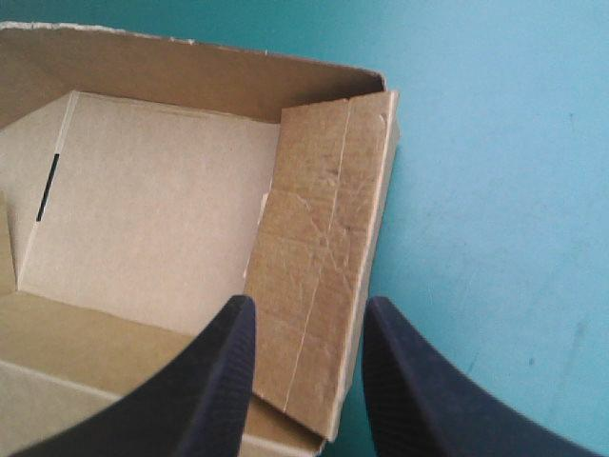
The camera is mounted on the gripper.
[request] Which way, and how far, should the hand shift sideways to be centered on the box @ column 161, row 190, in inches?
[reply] left 4.5 inches
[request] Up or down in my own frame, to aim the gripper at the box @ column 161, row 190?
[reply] down
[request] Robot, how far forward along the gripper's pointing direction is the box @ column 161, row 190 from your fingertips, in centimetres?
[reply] 24.8 centimetres
